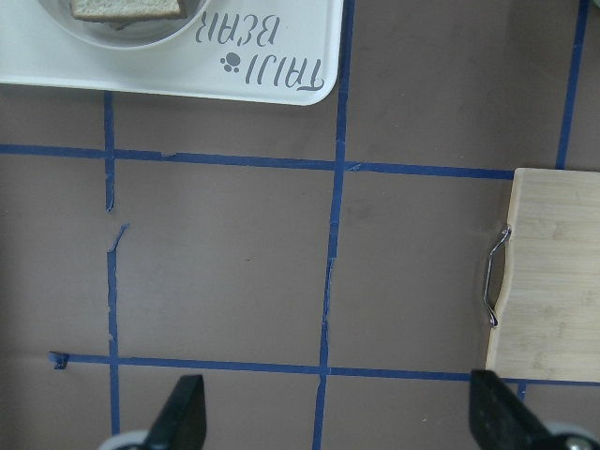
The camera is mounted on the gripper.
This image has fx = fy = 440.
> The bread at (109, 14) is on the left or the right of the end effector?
Left.
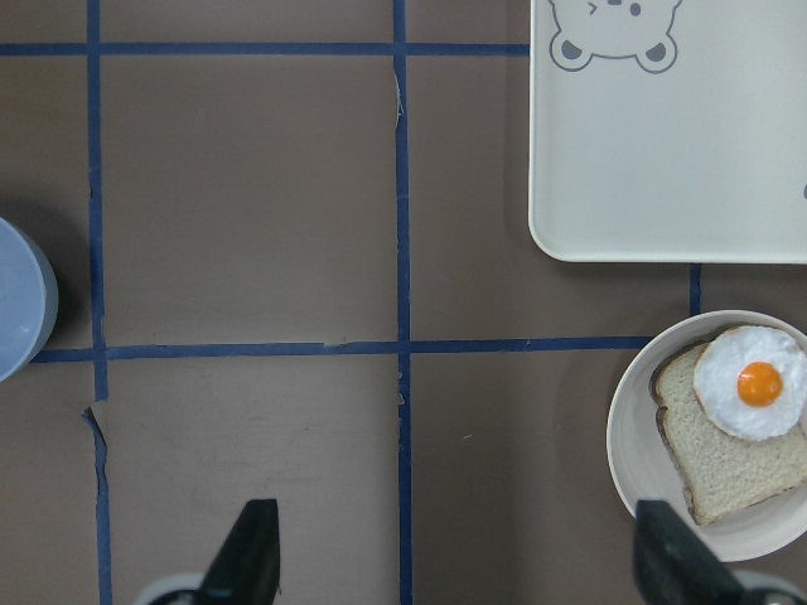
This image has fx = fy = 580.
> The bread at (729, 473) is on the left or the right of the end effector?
Right.
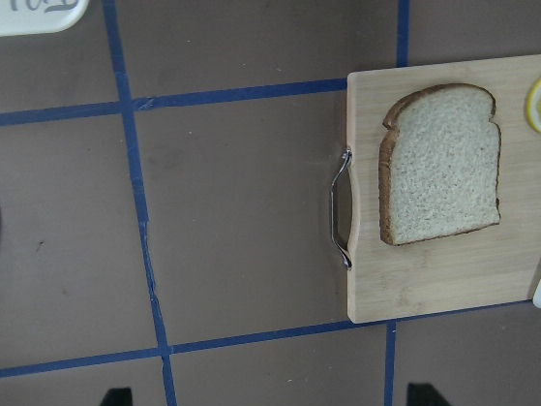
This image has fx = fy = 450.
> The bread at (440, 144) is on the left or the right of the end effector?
Right.
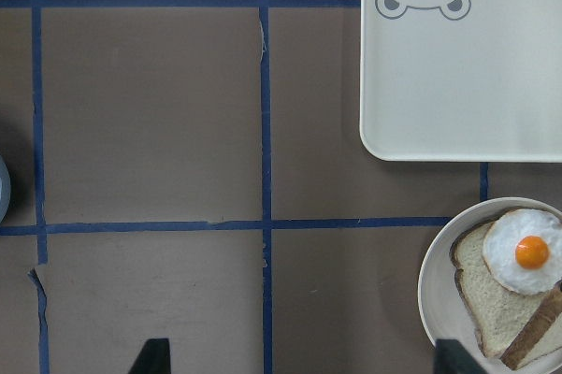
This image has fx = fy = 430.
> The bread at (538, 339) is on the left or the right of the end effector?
Right.
